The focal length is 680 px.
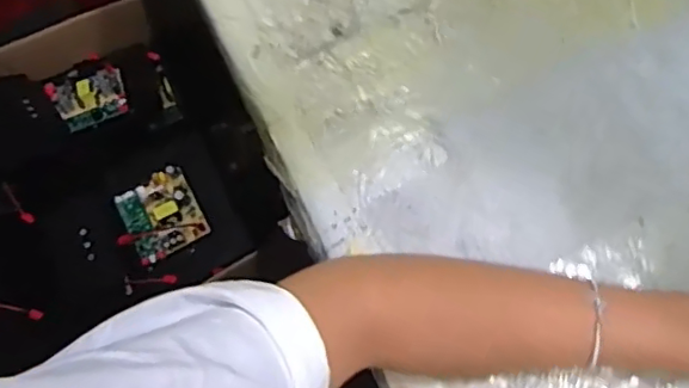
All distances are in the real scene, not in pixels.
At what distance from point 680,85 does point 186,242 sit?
0.62 m

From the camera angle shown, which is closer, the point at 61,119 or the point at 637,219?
the point at 637,219

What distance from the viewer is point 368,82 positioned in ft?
1.70

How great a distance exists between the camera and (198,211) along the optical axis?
901mm

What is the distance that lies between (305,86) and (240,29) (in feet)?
0.23

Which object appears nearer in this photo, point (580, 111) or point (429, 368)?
point (429, 368)

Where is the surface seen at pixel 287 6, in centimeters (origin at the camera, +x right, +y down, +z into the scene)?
(-4.5, -15.0, 55.0)

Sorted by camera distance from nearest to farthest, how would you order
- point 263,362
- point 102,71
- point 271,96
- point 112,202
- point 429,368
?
point 263,362, point 429,368, point 271,96, point 112,202, point 102,71

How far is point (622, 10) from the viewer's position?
0.51m

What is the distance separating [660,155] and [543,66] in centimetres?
11.1

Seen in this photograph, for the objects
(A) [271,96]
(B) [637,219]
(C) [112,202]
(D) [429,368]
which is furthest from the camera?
(C) [112,202]

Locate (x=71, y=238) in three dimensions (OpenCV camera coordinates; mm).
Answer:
(-342, 56, 906)

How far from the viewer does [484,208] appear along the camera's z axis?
478 mm

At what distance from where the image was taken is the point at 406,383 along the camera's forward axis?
44.8 centimetres

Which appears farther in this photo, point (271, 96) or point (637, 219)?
point (271, 96)

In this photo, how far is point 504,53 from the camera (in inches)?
20.29

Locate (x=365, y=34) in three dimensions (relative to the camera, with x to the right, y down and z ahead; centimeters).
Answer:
(1.8, -12.7, 53.7)

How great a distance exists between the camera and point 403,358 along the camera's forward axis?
0.42 metres

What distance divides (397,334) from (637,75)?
0.900 feet

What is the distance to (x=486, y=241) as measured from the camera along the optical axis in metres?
0.47

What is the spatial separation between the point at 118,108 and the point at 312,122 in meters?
0.57

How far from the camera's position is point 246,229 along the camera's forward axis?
885 mm

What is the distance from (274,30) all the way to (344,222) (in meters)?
0.17
